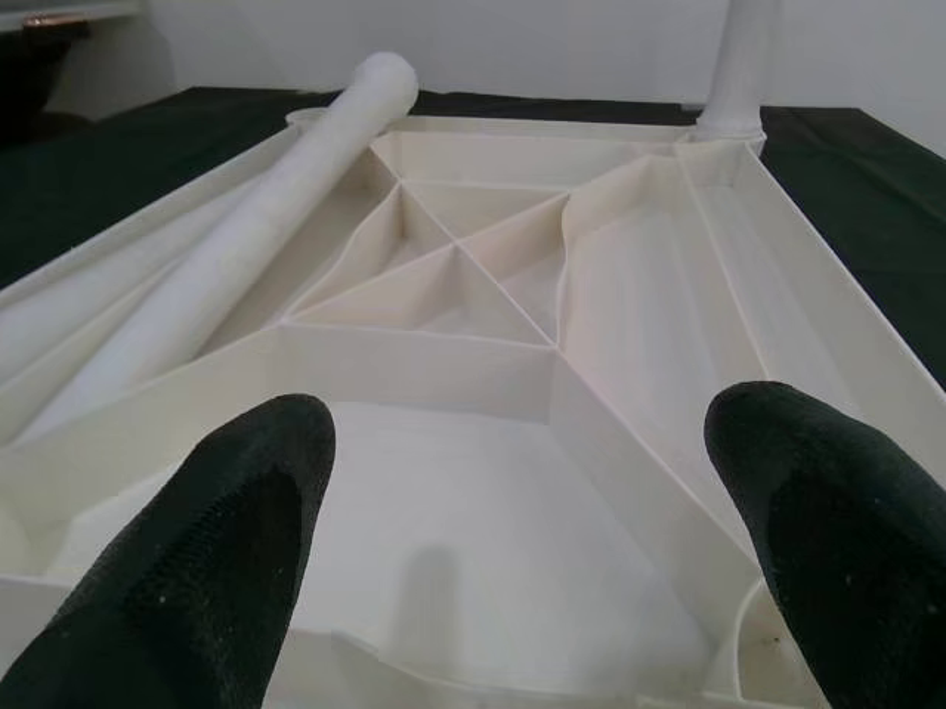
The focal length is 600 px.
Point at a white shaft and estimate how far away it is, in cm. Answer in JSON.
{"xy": [169, 328], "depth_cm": 21.2}
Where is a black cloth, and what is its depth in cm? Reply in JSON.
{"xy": [175, 621], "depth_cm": 5.8}
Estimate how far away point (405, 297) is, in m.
0.25
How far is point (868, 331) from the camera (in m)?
0.21
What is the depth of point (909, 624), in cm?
6.1
